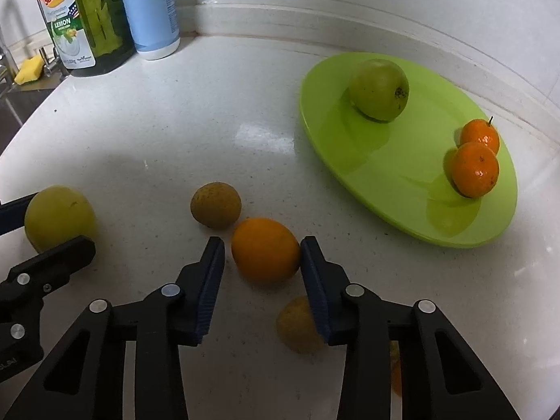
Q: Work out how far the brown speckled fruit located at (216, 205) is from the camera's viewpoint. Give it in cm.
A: About 13.1cm.
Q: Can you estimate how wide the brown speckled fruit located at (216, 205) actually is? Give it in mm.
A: About 28mm.
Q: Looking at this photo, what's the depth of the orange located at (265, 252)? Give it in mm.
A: About 110mm.
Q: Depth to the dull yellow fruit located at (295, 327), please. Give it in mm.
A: About 96mm.
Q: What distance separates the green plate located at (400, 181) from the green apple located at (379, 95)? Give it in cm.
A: About 6.6cm.
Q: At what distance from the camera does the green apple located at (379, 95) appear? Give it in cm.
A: About 16.6cm.
